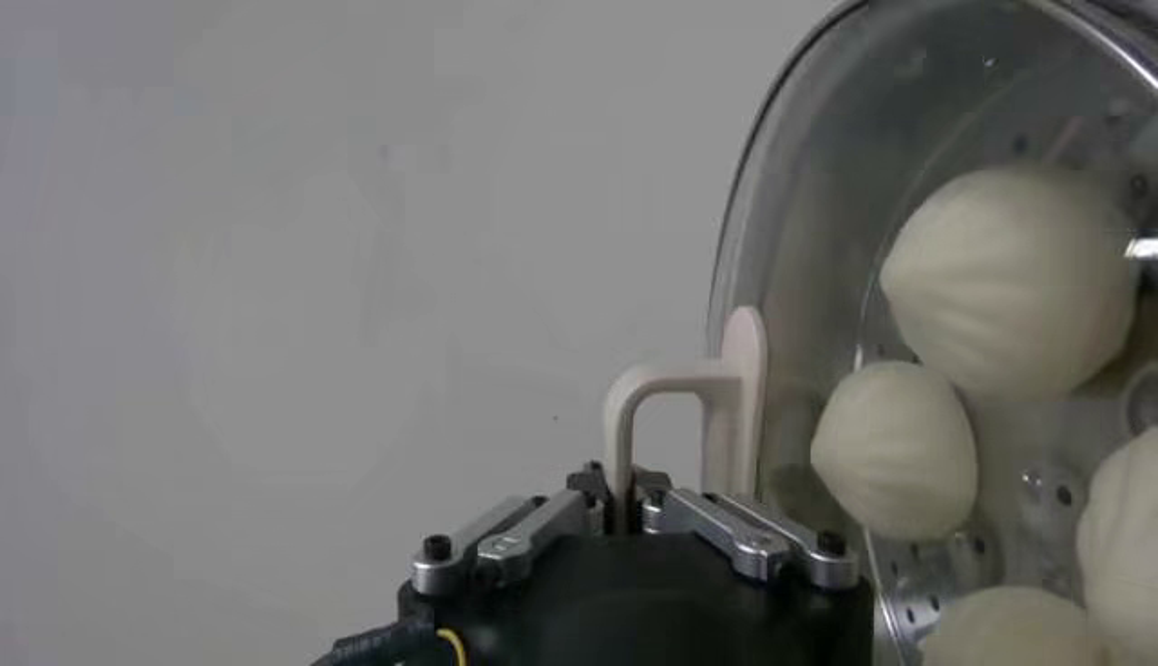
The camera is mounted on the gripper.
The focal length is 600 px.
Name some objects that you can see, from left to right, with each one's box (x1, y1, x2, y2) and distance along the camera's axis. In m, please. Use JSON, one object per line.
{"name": "white steamed bun", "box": [811, 362, 977, 541], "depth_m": 0.236}
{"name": "white steamed bun", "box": [881, 165, 1134, 398], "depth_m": 0.171}

